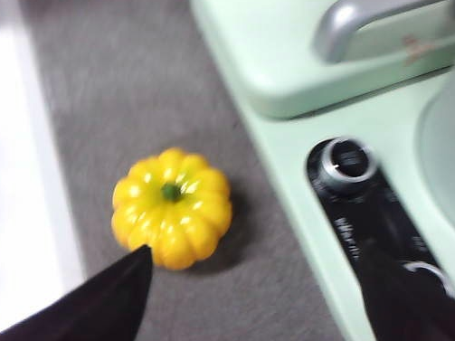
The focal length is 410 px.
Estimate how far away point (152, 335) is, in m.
0.275
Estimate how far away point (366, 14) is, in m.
0.244
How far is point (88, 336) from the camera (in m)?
0.084
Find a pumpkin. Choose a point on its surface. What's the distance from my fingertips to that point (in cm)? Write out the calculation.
Where the fingertips would meet: pixel (257, 257), depth ≈ 12.3 cm
Pumpkin: pixel (172, 206), depth ≈ 26.3 cm
Ahead = object depth - fingertip depth = 26.3 - 12.3 = 14.0 cm
Right of the fingertips ≈ -5.4 cm
Down from the fingertips ≈ 0.1 cm
Total distance = sqrt(ahead^2 + right^2 + down^2) = sqrt(14.0^2 + (-5.4)^2 + 0.1^2) = 15.0 cm
